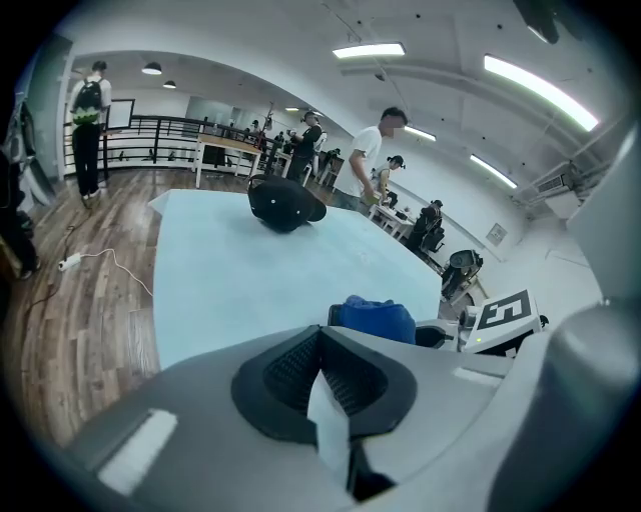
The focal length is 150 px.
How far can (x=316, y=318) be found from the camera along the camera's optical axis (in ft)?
0.849

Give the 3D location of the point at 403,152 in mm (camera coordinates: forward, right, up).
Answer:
(4009, 2695, 3229)

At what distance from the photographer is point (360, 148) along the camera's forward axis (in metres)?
1.024

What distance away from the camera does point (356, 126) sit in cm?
377.0

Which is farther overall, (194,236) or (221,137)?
(221,137)

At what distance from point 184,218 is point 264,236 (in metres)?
0.218

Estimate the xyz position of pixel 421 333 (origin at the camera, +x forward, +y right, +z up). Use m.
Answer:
(0.170, 0.139, -0.113)

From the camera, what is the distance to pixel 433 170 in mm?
3557

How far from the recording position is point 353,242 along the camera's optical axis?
61.4 centimetres

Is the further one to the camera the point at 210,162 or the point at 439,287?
the point at 210,162

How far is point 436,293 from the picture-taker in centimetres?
57.3

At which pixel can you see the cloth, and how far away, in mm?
(375, 318), 179 mm

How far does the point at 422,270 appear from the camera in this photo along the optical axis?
738 mm

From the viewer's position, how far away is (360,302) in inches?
8.53

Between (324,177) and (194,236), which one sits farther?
(324,177)

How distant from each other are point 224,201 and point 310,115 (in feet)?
8.611

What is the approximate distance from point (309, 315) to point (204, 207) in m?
0.421

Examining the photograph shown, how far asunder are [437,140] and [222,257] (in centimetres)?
544.3
